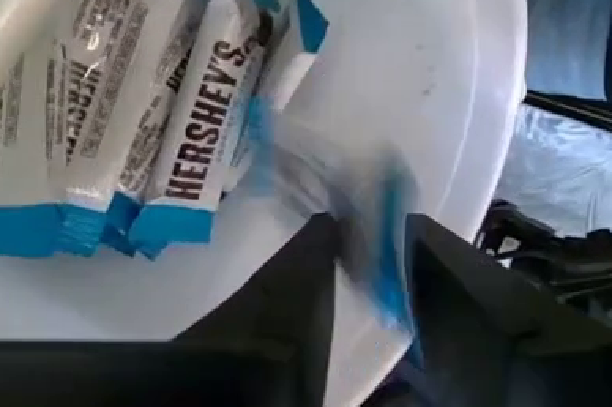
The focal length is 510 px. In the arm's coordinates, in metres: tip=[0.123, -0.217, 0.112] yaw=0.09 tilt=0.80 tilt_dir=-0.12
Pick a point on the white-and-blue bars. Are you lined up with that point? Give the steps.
White-and-blue bars: pixel (161, 100)
Where the gripper would land if lowered straight down: (190, 133)
Error right in the picture ~ -0.004 m
Error up in the picture ~ 0.010 m
Picture right, in the arm's axes = (cos(yaw), sin(yaw)) = (cos(0.09), sin(0.09)) = (0.996, 0.090)
Picture up, in the arm's axes = (-sin(yaw), cos(yaw)) = (-0.090, 0.996)
Move = error right * picture right + error up * picture up = -0.004 * (0.996, 0.090) + 0.010 * (-0.090, 0.996) = (-0.005, 0.010) m
Target = tip + move = (0.123, -0.217) + (-0.005, 0.010) = (0.118, -0.207) m
Length of the move = sqrt((-0.005)**2 + 0.010**2) = 0.011 m
Lined up (within 0.02 m)? 0.011 < 0.02, so yes
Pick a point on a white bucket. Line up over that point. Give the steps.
White bucket: pixel (453, 51)
Where the gripper would land if lowered straight down: (190, 133)
Error right in the picture ~ 0.058 m
Error up in the picture ~ 0.025 m
Picture right, in the arm's axes = (cos(yaw), sin(yaw)) = (cos(0.09), sin(0.09)) = (0.996, 0.090)
Picture up, in the arm's axes = (-sin(yaw), cos(yaw)) = (-0.090, 0.996)
Move = error right * picture right + error up * picture up = 0.058 * (0.996, 0.090) + 0.025 * (-0.090, 0.996) = (0.056, 0.030) m
Target = tip + move = (0.123, -0.217) + (0.056, 0.030) = (0.179, -0.187) m
Length of the move = sqrt(0.056**2 + 0.030**2) = 0.064 m
Lined up before the move (within 0.02 m)? 0.064 >= 0.02, so no
